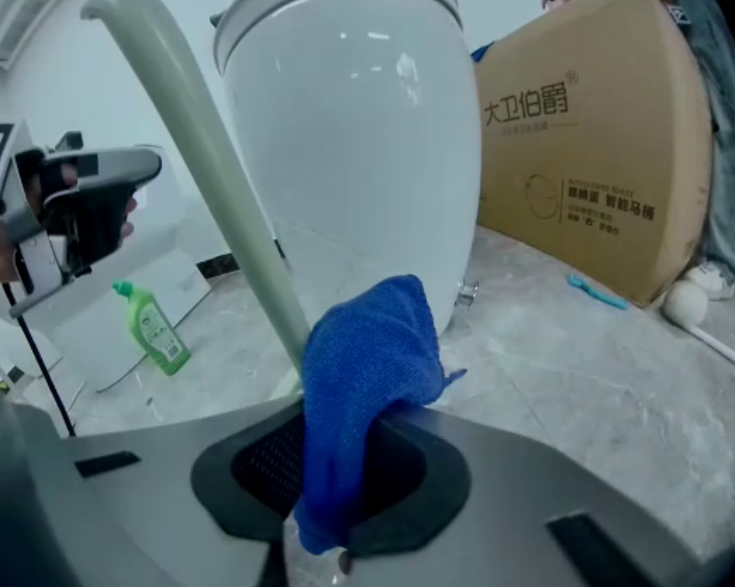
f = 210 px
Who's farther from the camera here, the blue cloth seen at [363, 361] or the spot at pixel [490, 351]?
the spot at pixel [490, 351]

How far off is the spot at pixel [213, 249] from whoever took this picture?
about 832mm

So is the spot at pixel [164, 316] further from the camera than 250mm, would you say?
yep

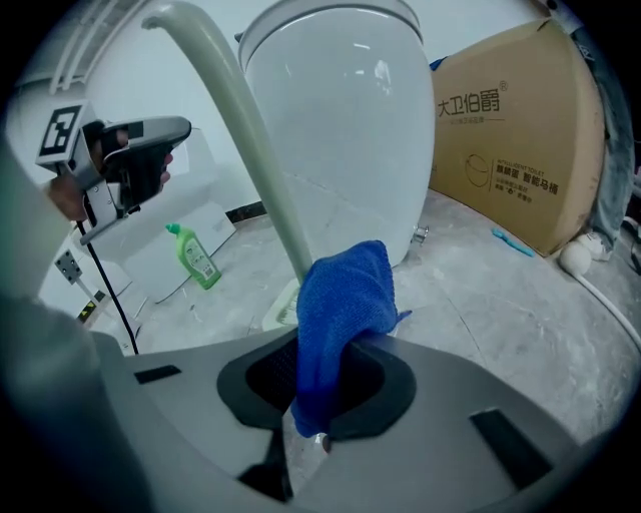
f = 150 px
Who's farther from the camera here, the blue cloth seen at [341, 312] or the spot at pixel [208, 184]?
the spot at pixel [208, 184]

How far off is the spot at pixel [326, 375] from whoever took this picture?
about 76mm

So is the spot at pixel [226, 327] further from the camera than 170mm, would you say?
yep

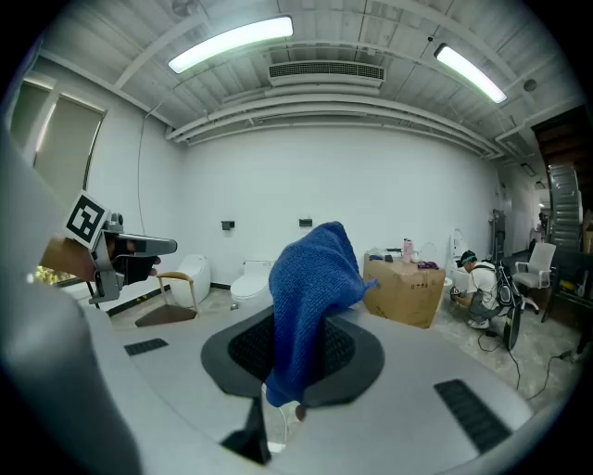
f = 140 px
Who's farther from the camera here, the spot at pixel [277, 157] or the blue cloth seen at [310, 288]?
the spot at pixel [277, 157]

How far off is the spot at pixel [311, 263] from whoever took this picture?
about 90mm

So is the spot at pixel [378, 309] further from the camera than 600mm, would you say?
yep

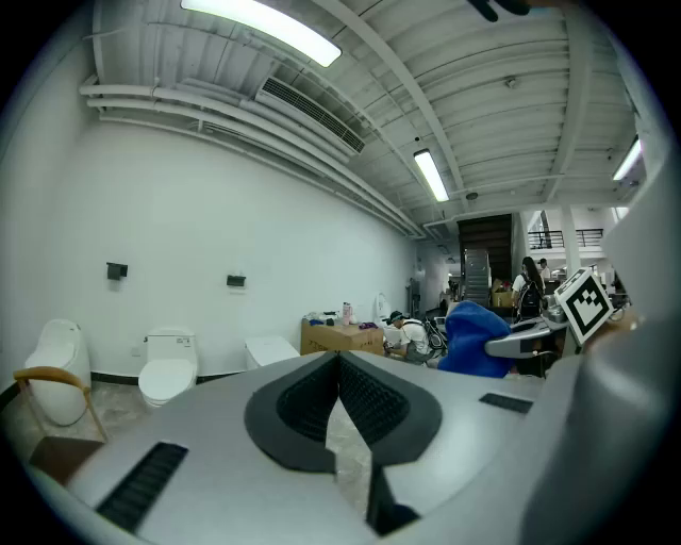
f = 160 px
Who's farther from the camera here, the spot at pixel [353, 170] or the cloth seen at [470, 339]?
the spot at pixel [353, 170]

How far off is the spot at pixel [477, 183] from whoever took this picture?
about 1973mm

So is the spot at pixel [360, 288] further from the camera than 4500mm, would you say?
nope

